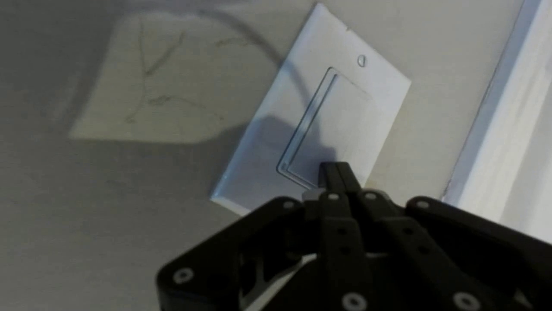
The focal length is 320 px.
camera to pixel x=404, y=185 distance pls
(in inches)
Approximately 8.6 in
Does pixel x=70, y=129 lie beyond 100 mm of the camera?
Yes
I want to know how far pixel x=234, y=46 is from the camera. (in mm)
Approximately 166 mm
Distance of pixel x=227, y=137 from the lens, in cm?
Approximately 16.7 cm
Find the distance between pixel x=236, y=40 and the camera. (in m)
Approximately 0.166 m
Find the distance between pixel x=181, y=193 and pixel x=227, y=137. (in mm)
Approximately 37 mm
